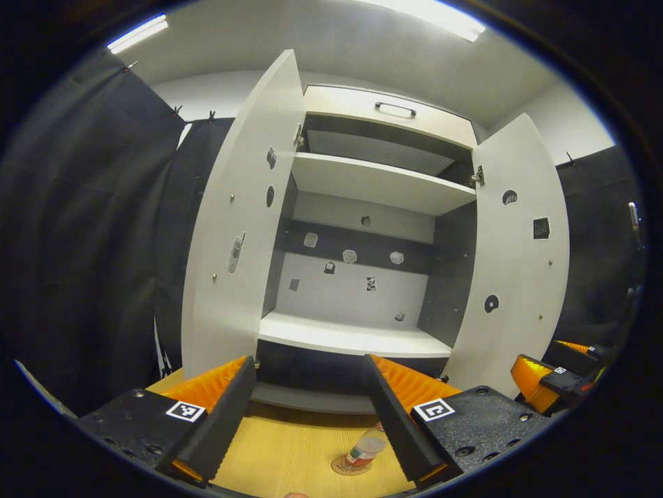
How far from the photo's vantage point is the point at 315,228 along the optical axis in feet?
2.312

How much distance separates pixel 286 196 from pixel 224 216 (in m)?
0.355

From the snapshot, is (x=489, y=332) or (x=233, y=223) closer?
(x=233, y=223)

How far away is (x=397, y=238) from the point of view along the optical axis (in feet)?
2.369

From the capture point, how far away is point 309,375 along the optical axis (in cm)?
52.7

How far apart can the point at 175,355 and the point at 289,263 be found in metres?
0.761

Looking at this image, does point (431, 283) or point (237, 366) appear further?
point (431, 283)

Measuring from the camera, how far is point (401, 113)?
48.5cm

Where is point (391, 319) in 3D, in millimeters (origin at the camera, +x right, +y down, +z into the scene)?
(207, 265, 691)

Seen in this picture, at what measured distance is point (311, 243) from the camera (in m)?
0.698

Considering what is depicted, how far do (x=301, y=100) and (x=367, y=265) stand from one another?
0.572 m

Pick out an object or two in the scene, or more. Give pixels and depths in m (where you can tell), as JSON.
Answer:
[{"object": "handle", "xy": [395, 108], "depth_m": 0.486}, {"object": "cabinet", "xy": [353, 339], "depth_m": 0.470}, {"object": "bottle", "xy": [362, 453]}, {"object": "wooden desk", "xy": [291, 456]}]

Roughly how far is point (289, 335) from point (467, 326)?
39.3 cm

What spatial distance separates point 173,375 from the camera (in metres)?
0.443

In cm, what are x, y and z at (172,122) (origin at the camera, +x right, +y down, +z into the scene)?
(-78.4, -74.2, 71.9)

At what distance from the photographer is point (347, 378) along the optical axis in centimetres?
53.7

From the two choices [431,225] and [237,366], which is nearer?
[237,366]

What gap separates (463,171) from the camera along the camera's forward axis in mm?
543
